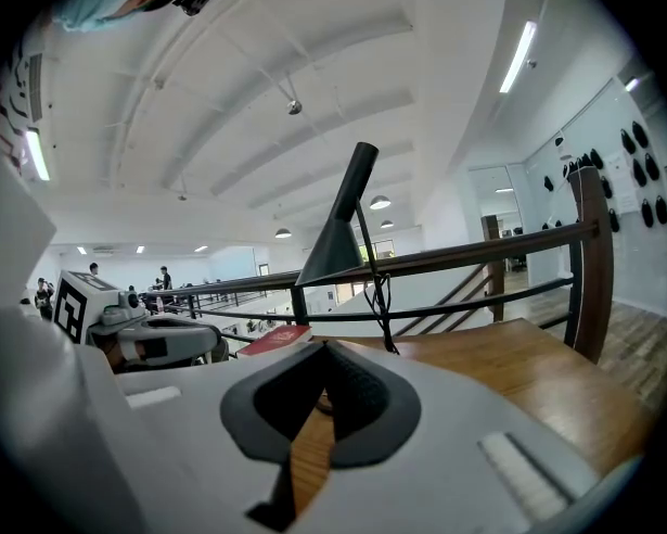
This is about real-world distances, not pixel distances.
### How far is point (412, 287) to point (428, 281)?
around 0.23 meters

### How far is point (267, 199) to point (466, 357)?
around 6.47 meters

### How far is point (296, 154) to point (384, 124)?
around 2.25 meters

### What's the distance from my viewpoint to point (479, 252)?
around 0.51 meters

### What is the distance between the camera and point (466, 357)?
around 0.39 meters

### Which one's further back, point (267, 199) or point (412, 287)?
point (267, 199)

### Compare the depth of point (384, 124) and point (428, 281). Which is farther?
point (384, 124)

